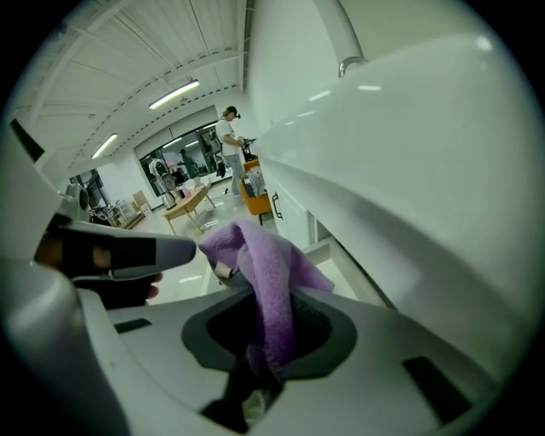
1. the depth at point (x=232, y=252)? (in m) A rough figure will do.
0.12m.
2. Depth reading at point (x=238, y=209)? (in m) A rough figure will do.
1.87m.
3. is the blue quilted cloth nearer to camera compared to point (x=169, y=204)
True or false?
Not visible.
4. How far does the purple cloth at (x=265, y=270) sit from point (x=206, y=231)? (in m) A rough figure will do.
1.73m.
